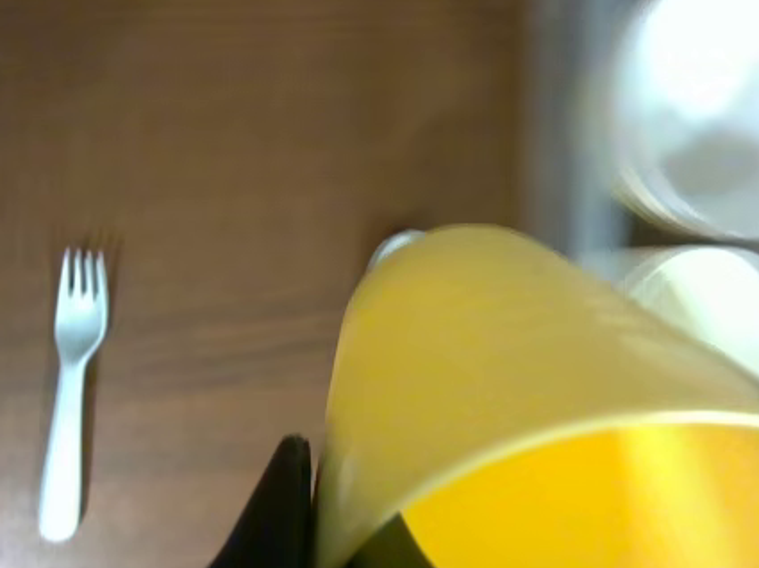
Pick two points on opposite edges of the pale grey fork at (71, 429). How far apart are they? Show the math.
Real size ≈ 15.8 cm
Edge pixels: (62, 539), (86, 253)
Apparent size = √((86 − 62)² + (539 − 253)²) = 287 px
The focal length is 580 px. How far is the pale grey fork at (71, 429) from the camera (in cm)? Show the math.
Distance = focal length × real size ÷ apparent size = 580 × 15.8 ÷ 287 = 31.9 cm
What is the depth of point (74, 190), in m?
0.292
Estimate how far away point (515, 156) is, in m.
0.300
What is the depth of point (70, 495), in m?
0.310
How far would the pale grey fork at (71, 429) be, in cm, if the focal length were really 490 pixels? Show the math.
Distance = focal length × real size ÷ apparent size = 490 × 15.8 ÷ 287 = 27.0 cm
